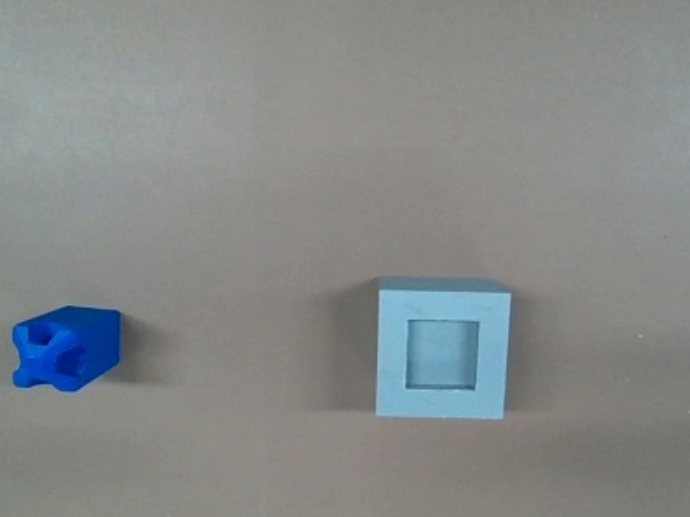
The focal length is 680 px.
[INFO] point <425, 130> camera range: 52.7 cm
[INFO] 3D distance between point <425, 130> and point <98, 423>: 35.7 cm
[INFO] depth of point <627, 461>: 54.0 cm
[INFO] true distance point <470, 245> to point <435, 451>: 17.3 cm
[INFO] sensor-to-point <470, 245> distance: 53.2 cm
